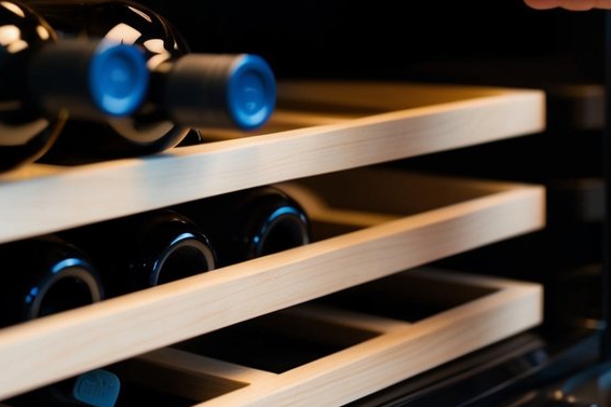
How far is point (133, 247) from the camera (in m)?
0.715
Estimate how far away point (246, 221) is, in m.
0.782
